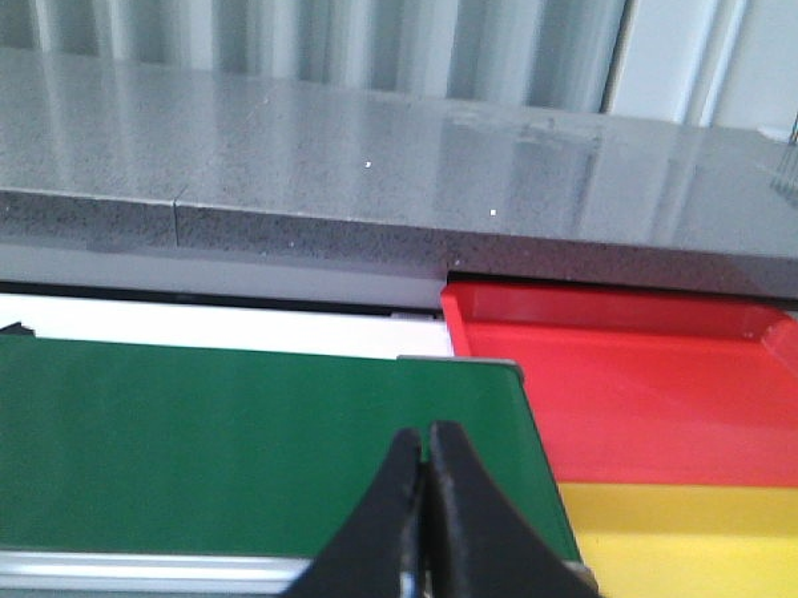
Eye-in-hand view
(1) how much do we translate the arm in the plane at right angles to the fingers to target the yellow tray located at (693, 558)
[A] right: 14.9 centimeters, then up: 19.9 centimeters
[B] right: 14.9 centimeters, then down: 19.9 centimeters
[C] left: 14.9 centimeters, then up: 19.9 centimeters
[D] left: 14.9 centimeters, then down: 19.9 centimeters
Solution: B
(2) Give the depth of the yellow tray relative to the camera.
[A] 60.2 centimeters
[B] 37.5 centimeters
[C] 96.8 centimeters
[D] 23.3 centimeters
Solution: B
